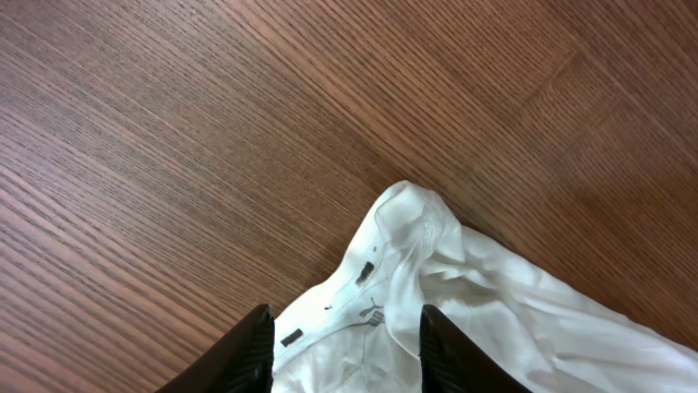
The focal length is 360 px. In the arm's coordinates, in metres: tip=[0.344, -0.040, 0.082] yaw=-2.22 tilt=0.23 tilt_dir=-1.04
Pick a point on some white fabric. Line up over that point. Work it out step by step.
White fabric: at (568, 345)
Going straight down, the gripper lands at: (331, 218)
Gap right in the picture: about 0.142 m
Gap up in the picture: about -0.079 m
Picture right, in the arm's axes = (cos(yaw), sin(yaw)) = (cos(-2.22), sin(-2.22)) = (-0.605, -0.797)
Picture up, in the arm's axes = (-sin(yaw), cos(yaw)) = (0.797, -0.605)
Move = gap right * picture right + gap up * picture up = 0.142 * (-0.605, -0.797) + (-0.079) * (0.797, -0.605) = (-0.149, -0.065) m
New position = tip + move = (0.344, -0.040) + (-0.149, -0.065) = (0.195, -0.105) m
Length of the move = sqrt((-0.149)^2 + (-0.065)^2) = 0.163 m
Lined up already (within 0.02 m)? 0.163 >= 0.02, so no
